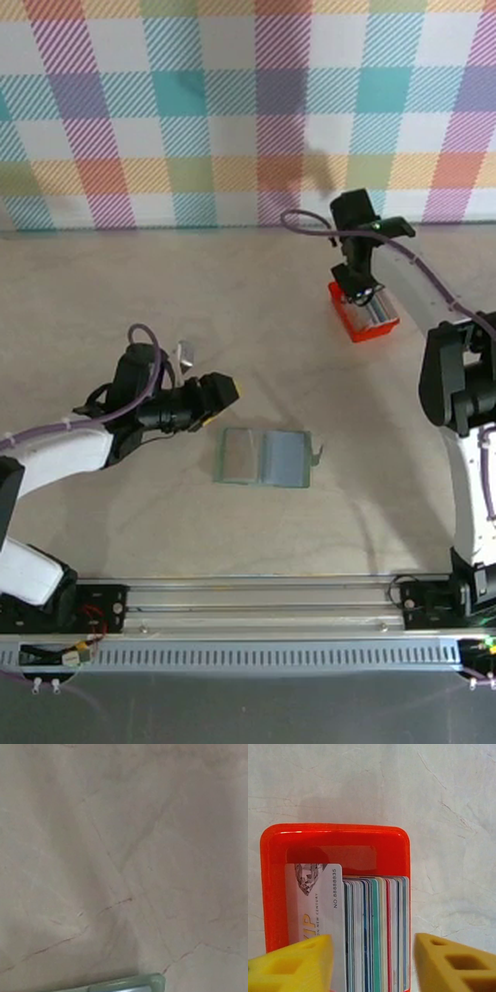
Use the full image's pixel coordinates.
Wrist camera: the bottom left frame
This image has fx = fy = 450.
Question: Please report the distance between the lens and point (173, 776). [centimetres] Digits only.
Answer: 26.7

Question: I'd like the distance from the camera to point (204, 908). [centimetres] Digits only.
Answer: 29.7

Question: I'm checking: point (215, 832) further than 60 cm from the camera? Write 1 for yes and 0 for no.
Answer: 0

